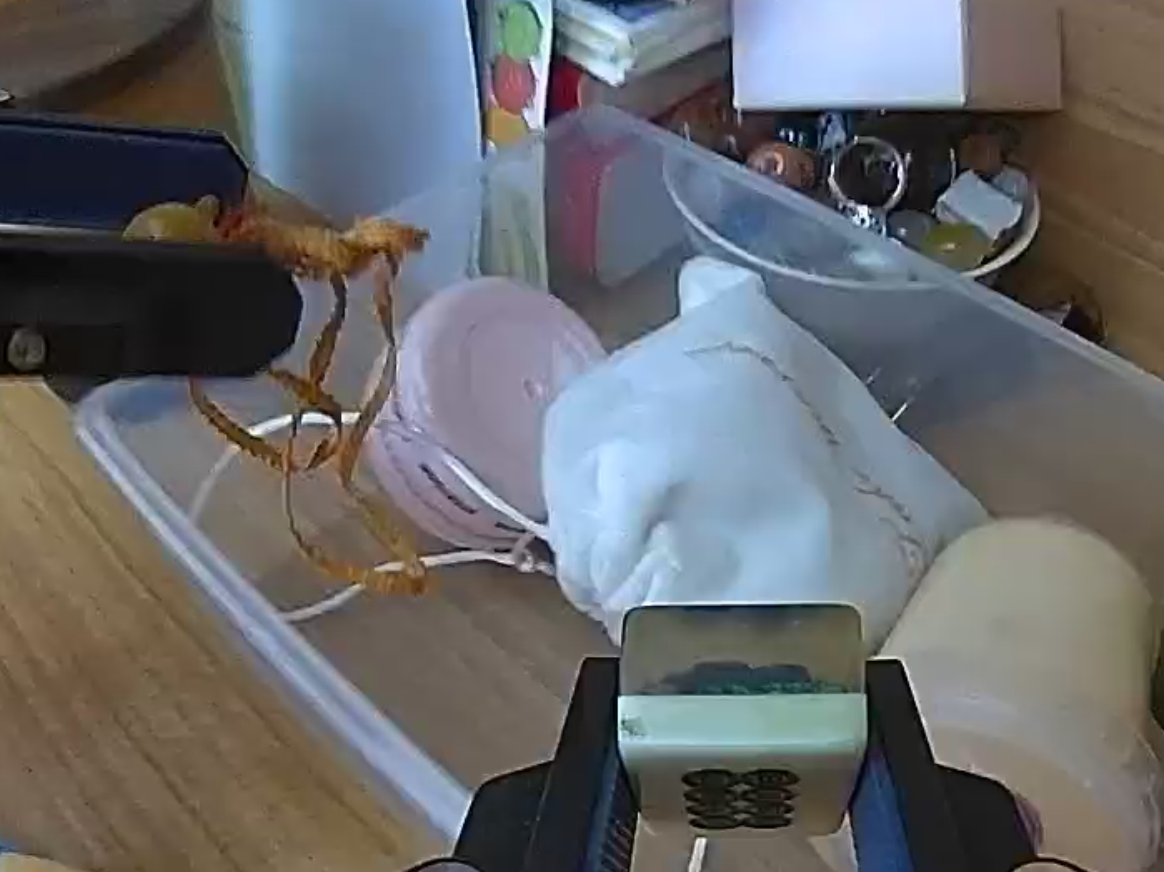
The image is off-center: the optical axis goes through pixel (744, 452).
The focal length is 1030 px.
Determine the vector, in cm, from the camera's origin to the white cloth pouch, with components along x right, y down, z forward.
(0.0, 0.6, 20.0)
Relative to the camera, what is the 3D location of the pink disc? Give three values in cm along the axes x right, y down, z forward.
(-5.4, -0.8, 21.9)
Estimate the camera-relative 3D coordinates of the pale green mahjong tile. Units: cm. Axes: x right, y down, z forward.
(0.1, 2.7, 9.5)
